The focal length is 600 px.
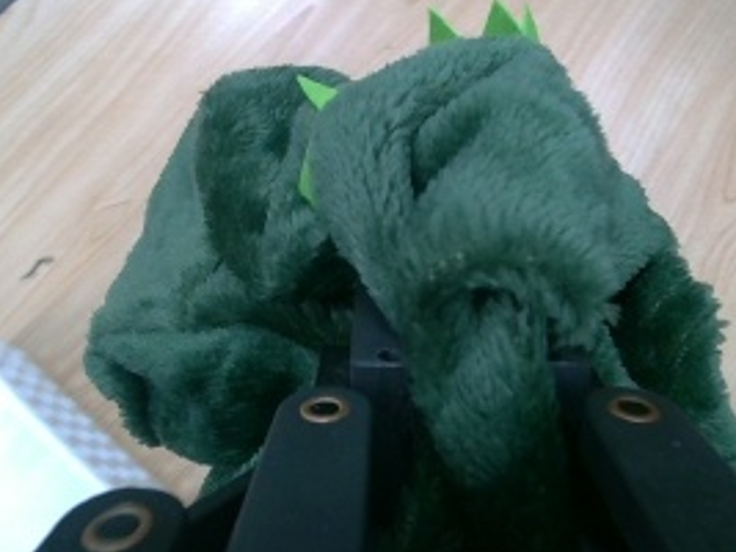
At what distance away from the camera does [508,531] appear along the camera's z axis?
0.076 meters

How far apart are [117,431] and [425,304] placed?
0.901ft

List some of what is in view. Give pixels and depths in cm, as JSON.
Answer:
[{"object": "green plush cloth", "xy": [461, 227], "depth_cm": 8.2}]

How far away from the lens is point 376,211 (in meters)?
0.087

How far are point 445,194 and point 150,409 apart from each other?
0.081 meters

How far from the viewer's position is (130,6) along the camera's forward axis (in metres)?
0.407

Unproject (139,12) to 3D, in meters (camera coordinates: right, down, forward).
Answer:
(-0.153, -0.176, 0.405)

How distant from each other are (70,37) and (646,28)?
368 millimetres

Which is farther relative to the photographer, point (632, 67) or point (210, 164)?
point (632, 67)

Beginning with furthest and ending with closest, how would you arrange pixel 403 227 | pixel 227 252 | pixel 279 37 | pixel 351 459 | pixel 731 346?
pixel 279 37 > pixel 731 346 > pixel 227 252 > pixel 403 227 > pixel 351 459

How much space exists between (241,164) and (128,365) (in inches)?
1.80

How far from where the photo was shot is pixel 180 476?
0.975 ft

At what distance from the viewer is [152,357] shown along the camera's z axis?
113 mm

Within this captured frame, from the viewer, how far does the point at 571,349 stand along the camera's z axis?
86 mm

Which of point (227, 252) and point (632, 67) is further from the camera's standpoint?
point (632, 67)

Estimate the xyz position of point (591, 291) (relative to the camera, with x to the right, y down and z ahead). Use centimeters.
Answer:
(3.2, 0.2, 8.4)

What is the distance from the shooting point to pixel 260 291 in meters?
0.110

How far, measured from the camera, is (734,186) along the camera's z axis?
1.011 feet
